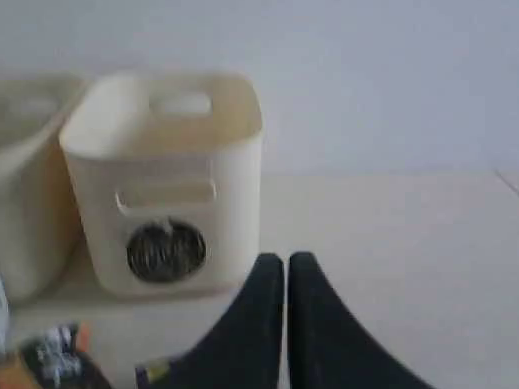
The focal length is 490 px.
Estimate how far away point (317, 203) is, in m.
0.632
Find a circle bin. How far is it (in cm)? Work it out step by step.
Position in the image: (176, 223)
Edge pixels: (73, 184), (259, 184)
Apparent size = 259 - 73 = 186 px
True size ≈ 15.7 cm
Distance from the camera = focal length * true size / apparent size = 490 * 15.7 / 186 = 41.4 cm
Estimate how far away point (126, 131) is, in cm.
60.8
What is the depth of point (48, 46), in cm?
60.2
